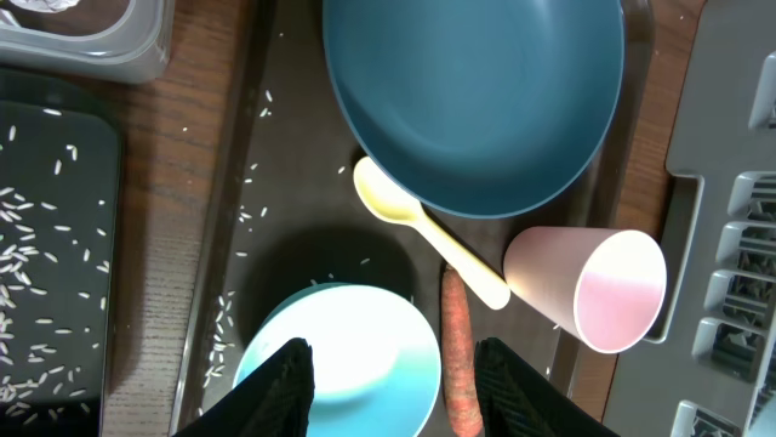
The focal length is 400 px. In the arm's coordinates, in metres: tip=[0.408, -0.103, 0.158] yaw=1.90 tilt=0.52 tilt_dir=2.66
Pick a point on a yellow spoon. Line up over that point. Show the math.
Yellow spoon: at (397, 208)
Spot straight below the gripper: (289, 246)
Gap right in the picture ~ 0.068 m
Gap up in the picture ~ 0.024 m
Picture right, in the arm's axes = (cos(yaw), sin(yaw)) = (cos(1.90), sin(1.90)) = (-0.323, 0.946)
Picture up, in the arm's axes = (-sin(yaw), cos(yaw)) = (-0.946, -0.323)
Move = gap right * picture right + gap up * picture up = 0.068 * (-0.323, 0.946) + 0.024 * (-0.946, -0.323) = (-0.045, 0.057) m
Target = tip + move = (0.408, -0.103) + (-0.045, 0.057) = (0.363, -0.046) m
Length of the move = sqrt((-0.045)**2 + 0.057**2) = 0.073 m
Lined up to begin with (within 0.02 m)? 0.073 >= 0.02, so no
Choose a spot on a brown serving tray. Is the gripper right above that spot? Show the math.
Brown serving tray: at (306, 243)
Spot straight below the gripper: (289, 246)
Gap right in the picture ~ 0.011 m
Gap up in the picture ~ 0.001 m
Picture right, in the arm's axes = (cos(yaw), sin(yaw)) = (cos(1.90), sin(1.90)) = (-0.323, 0.946)
Picture up, in the arm's axes = (-sin(yaw), cos(yaw)) = (-0.946, -0.323)
Move = gap right * picture right + gap up * picture up = 0.011 * (-0.323, 0.946) + 0.001 * (-0.946, -0.323) = (-0.004, 0.010) m
Target = tip + move = (0.408, -0.103) + (-0.004, 0.010) = (0.404, -0.093) m
Length of the move = sqrt((-0.004)**2 + 0.010**2) = 0.011 m
Lined up (within 0.02 m)? 0.011 < 0.02, so yes
